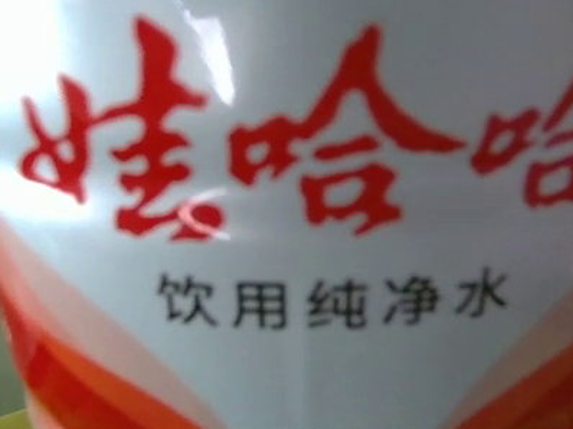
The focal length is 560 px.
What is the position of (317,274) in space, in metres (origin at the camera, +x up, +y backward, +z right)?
(-0.005, -0.050, 0.003)

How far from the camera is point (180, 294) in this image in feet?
0.168

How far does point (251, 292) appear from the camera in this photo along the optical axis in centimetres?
5.0

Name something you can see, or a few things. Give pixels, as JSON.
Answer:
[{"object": "white-and-red labelled bottle", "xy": [314, 200]}]

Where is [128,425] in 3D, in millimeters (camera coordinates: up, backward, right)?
(-20, -55, -15)

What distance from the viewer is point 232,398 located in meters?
0.053

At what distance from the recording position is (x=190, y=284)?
5.1 cm

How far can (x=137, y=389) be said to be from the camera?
54 millimetres

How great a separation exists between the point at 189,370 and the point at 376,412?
1.8cm

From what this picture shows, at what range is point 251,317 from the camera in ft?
0.166

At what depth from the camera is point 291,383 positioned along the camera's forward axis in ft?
0.171

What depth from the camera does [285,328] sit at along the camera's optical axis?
2.00 inches
